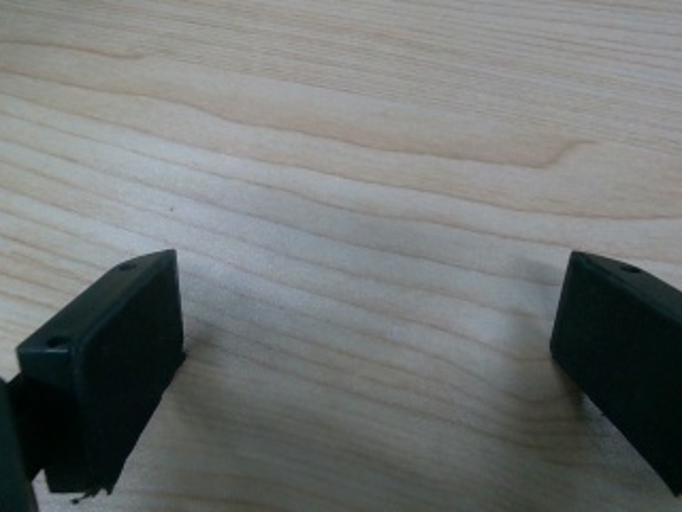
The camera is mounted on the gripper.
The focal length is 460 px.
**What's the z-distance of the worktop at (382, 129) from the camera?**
13.1cm.

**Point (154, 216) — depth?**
11.6cm.

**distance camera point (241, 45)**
14.7cm.

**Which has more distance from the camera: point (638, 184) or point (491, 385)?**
Point (638, 184).

